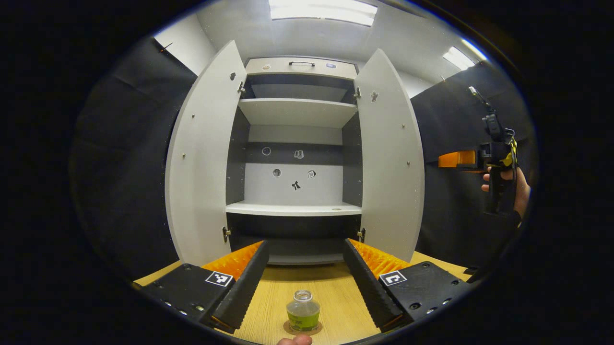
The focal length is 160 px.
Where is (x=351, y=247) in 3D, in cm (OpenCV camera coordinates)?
(4.2, 7.8, 12.6)

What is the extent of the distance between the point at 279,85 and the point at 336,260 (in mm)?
828

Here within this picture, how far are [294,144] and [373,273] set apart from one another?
0.686 metres

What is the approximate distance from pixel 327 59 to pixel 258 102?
1.301 feet

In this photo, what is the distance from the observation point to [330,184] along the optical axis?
0.727 meters

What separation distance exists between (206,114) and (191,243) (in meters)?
0.316

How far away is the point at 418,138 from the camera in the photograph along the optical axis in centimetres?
24.2

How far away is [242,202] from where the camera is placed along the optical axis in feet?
1.937

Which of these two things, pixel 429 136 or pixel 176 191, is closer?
pixel 176 191

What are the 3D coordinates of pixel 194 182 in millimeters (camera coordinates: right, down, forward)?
(-229, 17, 250)

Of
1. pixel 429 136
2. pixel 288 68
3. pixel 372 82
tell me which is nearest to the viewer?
pixel 372 82

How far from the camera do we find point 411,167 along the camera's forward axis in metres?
0.260

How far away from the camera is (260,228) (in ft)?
2.153

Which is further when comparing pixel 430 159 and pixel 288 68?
pixel 430 159

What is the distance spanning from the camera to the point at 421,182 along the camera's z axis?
0.763ft

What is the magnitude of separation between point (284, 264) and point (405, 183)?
45.0cm

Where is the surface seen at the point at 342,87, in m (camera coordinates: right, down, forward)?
(0.161, -0.448, 0.579)

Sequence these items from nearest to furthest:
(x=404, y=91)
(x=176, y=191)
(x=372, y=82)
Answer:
(x=176, y=191), (x=404, y=91), (x=372, y=82)

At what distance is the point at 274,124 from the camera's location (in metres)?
0.707

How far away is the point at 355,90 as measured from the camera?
501 millimetres

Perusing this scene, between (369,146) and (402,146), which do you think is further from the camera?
(369,146)

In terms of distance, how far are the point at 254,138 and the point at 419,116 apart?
1166mm

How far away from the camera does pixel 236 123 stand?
1.669 ft
